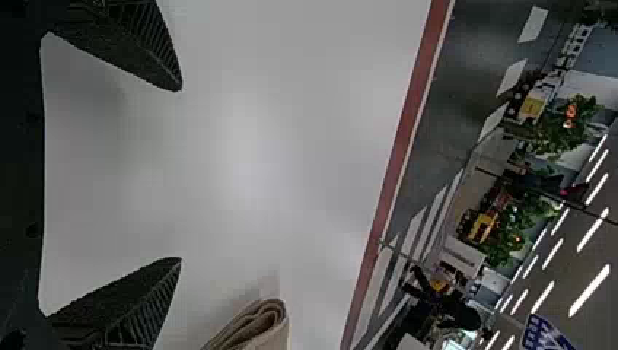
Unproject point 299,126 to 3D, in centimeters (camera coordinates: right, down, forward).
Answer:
(-1.0, -4.8, 31.6)

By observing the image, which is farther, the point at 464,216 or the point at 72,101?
the point at 464,216

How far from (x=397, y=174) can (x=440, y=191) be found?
2389mm

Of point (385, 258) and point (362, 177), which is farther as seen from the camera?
point (385, 258)

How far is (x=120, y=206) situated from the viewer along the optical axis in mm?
205

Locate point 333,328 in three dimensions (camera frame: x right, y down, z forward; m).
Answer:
(0.054, 0.353, 0.716)

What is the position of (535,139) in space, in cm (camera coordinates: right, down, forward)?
(515.0, -78.3, 711.3)

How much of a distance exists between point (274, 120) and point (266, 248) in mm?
156

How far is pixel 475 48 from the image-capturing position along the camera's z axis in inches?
139.38

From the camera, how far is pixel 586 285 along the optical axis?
18.333 ft

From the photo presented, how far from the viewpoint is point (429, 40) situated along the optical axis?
2.48 m

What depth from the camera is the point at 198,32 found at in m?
0.20

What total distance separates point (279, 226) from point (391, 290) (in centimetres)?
554.7

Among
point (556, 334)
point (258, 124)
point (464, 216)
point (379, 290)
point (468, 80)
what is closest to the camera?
point (258, 124)

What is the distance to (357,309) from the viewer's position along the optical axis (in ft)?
13.66

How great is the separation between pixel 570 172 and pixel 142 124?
38.902 ft

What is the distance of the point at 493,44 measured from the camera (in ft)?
13.27

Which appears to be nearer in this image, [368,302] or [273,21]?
[273,21]

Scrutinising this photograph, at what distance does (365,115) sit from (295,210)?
154 mm

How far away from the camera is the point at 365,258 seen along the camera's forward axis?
354.3 centimetres

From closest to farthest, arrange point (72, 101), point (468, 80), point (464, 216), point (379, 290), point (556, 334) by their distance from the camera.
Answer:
point (72, 101) → point (556, 334) → point (468, 80) → point (379, 290) → point (464, 216)

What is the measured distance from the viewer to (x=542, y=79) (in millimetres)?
8145

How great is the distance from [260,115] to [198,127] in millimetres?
58
